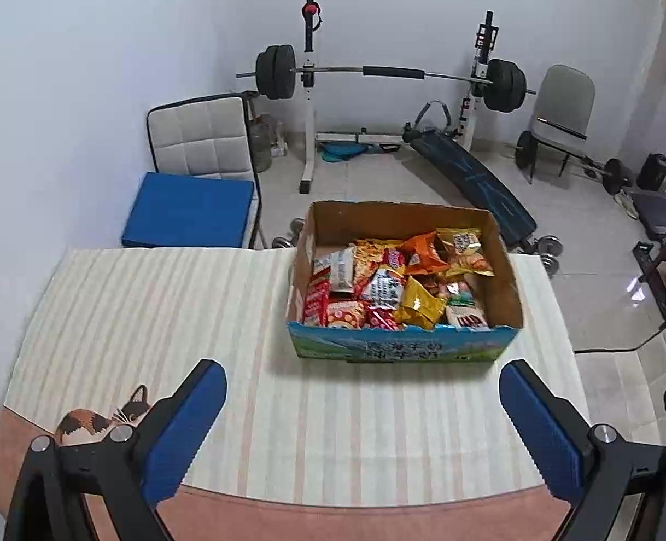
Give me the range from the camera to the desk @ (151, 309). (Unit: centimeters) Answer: It's roughly 59.9 centimeters from the lens.
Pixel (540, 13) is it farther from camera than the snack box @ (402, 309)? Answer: yes
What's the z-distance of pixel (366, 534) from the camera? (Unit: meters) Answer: The depth is 0.352 meters.
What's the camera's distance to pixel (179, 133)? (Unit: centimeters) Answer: About 109.1 centimeters.
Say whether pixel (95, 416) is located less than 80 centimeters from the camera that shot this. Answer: yes
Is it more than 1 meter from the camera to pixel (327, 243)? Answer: no
